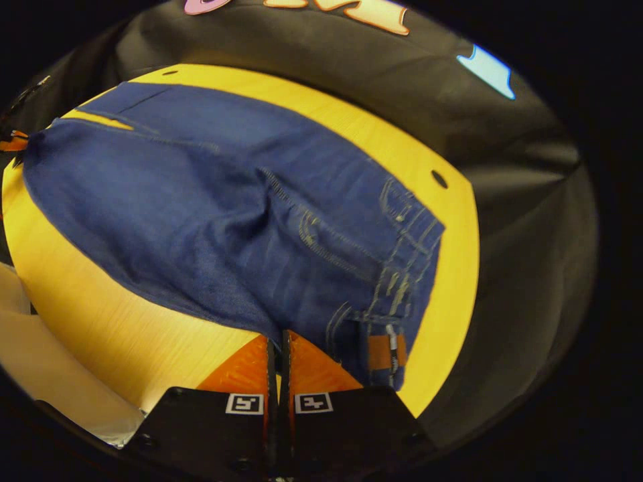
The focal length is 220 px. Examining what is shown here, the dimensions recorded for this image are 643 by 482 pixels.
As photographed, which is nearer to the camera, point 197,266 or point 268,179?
point 197,266

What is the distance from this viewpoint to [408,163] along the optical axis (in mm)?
398

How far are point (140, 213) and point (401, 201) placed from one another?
343mm

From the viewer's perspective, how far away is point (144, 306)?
0.146 metres

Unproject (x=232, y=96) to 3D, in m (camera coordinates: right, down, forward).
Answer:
(-0.153, -0.329, 0.308)

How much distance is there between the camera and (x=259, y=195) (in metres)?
0.229

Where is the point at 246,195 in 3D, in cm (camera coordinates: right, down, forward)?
(-8.2, -5.9, 22.5)

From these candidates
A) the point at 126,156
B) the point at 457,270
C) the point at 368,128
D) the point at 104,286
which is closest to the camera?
the point at 104,286

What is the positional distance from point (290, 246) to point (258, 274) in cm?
4.7

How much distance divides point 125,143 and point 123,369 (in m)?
0.360

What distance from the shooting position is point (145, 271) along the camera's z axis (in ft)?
0.519

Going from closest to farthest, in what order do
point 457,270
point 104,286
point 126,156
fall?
point 104,286 < point 126,156 < point 457,270

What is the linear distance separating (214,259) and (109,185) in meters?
0.199

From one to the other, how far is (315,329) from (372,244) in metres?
0.125

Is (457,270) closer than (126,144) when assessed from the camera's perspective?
No

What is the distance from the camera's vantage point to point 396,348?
0.204 metres

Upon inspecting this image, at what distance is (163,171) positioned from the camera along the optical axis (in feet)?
0.665

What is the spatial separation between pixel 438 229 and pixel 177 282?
13.95 inches

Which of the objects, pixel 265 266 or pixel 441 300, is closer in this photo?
pixel 265 266

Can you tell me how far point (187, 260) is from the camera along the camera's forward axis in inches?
6.99

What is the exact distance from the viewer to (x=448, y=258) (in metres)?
0.319

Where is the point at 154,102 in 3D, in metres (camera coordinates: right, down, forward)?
(-0.314, -0.336, 0.247)

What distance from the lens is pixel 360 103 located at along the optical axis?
0.444m
